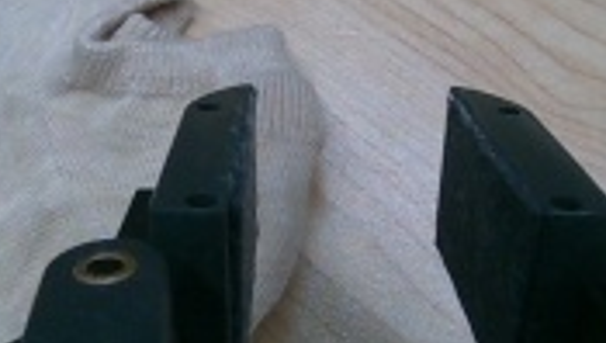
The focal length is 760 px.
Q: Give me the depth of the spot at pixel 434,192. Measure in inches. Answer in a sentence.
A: Looking through the camera, the spot at pixel 434,192 is about 6 inches away.
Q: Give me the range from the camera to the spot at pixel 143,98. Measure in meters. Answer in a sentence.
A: In camera coordinates, the spot at pixel 143,98 has a depth of 0.15 meters.
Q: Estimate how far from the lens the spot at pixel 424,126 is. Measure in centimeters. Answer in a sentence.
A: Seen from the camera, the spot at pixel 424,126 lies at a depth of 15 centimeters.
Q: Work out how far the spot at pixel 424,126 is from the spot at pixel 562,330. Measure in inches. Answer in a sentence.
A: A straight line from the spot at pixel 424,126 to the spot at pixel 562,330 would be 3 inches long.
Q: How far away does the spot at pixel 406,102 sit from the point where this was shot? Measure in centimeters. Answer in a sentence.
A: In camera coordinates, the spot at pixel 406,102 has a depth of 15 centimeters.
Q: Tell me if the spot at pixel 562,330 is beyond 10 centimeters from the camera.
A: nope
